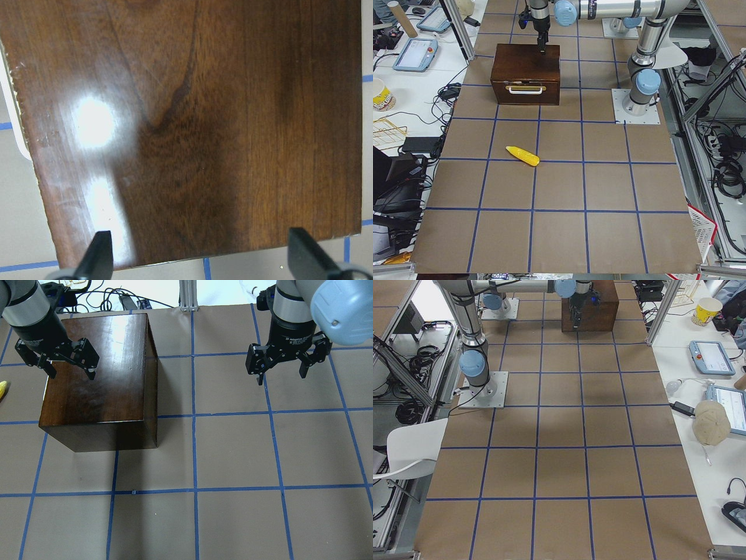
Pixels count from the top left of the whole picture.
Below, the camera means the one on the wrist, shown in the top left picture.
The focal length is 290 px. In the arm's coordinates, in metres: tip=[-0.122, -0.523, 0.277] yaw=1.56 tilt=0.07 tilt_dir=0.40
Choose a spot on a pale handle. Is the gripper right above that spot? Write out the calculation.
Pale handle: pixel (0, 75)
Going straight down, the gripper lands at: (189, 185)
Offset right in the image ≈ -0.257 m
Offset up in the image ≈ 0.100 m
Image right, in the arm's axes = (cos(yaw), sin(yaw)) = (cos(1.56), sin(1.56)) = (0.011, 1.000)
Image up, in the arm's axes = (-sin(yaw), cos(yaw)) = (-1.000, 0.011)
Move = offset right * image right + offset up * image up = -0.257 * (0.011, 1.000) + 0.100 * (-1.000, 0.011) = (-0.103, -0.256) m
Goal = tip + move = (-0.122, -0.523) + (-0.103, -0.256) = (-0.225, -0.779) m
Length of the move = sqrt((-0.103)^2 + (-0.256)^2) = 0.276 m
Lined up (within 0.02 m)? 0.276 >= 0.02, so no
